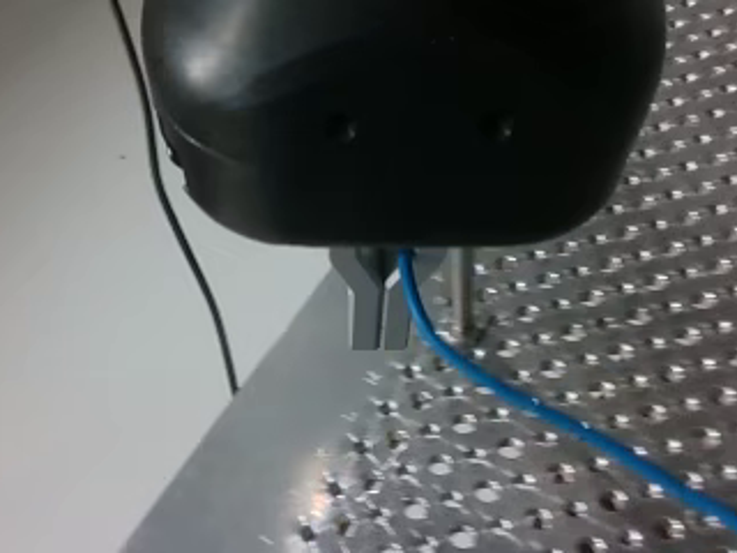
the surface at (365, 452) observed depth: 11.2 inches
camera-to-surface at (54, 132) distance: 58.5 inches
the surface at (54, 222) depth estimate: 52.6 inches
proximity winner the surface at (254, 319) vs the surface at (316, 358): the surface at (316, 358)
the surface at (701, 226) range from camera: 12.9 inches
